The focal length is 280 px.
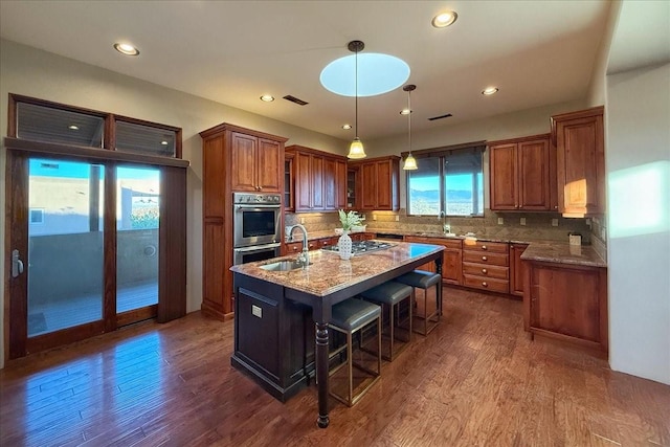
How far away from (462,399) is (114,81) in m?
4.70

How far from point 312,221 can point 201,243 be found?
7.68ft

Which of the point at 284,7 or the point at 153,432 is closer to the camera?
the point at 153,432

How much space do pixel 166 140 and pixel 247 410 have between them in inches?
134

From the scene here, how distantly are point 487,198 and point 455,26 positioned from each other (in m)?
3.27

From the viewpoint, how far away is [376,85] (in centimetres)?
365

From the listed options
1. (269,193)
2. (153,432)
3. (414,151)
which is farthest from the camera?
(414,151)

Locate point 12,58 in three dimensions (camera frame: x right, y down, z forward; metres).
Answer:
(-3.03, -1.55, 2.58)

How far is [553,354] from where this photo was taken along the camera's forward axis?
8.73 ft

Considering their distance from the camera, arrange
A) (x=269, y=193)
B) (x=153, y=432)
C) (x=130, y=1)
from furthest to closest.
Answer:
(x=269, y=193), (x=130, y=1), (x=153, y=432)

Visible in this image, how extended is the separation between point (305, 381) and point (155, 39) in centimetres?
332

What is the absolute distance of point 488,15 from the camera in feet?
7.32

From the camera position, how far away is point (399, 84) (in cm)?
350

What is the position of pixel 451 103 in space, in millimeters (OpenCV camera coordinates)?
(1748, -1803, 4121)

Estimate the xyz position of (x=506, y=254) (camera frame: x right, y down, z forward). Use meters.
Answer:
(2.65, 0.49, 4.26)

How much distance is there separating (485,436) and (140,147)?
4.41 meters

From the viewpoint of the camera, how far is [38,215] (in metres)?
2.76

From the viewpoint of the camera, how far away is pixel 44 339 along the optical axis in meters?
2.78

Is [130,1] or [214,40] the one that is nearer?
[130,1]

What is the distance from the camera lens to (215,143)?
3740 mm

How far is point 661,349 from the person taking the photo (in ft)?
7.32

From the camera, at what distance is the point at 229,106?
4.23m

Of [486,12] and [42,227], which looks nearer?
[486,12]
